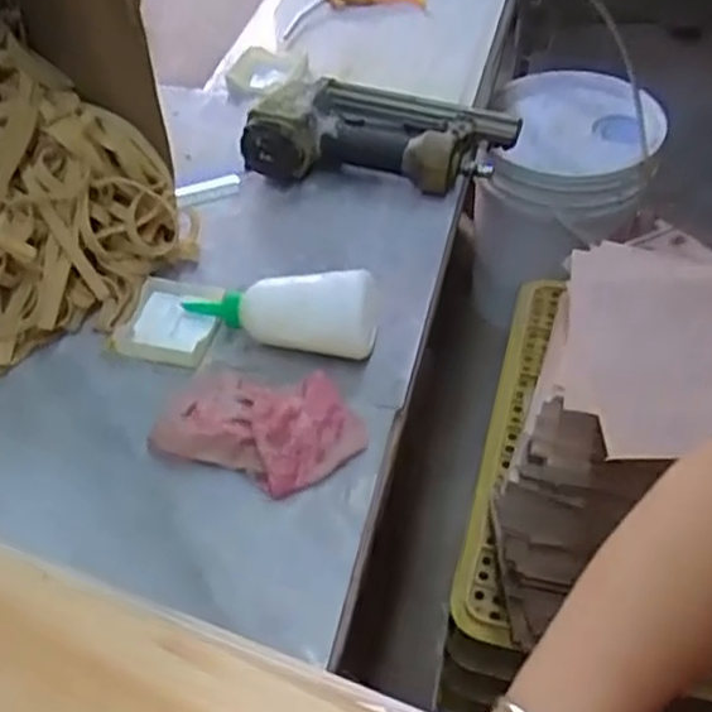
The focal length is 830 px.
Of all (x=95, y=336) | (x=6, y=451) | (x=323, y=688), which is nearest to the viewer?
(x=323, y=688)

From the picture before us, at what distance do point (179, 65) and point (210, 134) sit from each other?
0.429 metres

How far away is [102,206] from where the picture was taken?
2.179 ft

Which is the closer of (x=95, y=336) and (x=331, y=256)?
(x=95, y=336)

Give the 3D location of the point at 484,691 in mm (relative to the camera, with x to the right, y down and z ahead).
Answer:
(154, 404, 991)

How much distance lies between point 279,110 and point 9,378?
1.100ft

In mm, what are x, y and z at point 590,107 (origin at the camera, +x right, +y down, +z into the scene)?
(384, -406, 1398)

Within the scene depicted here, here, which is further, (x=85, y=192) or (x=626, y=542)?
(x=85, y=192)

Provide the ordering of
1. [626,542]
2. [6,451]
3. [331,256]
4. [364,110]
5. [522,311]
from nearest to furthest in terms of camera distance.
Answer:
[626,542], [6,451], [331,256], [364,110], [522,311]

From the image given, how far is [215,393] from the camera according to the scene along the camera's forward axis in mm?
601

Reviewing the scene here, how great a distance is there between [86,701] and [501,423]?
2.368 ft

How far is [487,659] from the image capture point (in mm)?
924

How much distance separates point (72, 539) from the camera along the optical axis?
1.798ft

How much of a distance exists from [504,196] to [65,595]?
104.6 centimetres

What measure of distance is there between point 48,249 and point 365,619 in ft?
2.477

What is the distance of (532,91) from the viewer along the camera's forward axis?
4.568 ft

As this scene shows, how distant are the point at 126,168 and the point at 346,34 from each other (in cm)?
49.9

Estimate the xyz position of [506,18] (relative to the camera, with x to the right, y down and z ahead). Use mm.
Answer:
(189, -425, 1074)

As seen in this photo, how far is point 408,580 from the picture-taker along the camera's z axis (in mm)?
1221

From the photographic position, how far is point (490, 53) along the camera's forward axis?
114.1 cm

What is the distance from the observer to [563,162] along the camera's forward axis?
1331 mm

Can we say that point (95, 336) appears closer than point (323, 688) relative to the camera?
No

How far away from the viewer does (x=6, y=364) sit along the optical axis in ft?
2.118
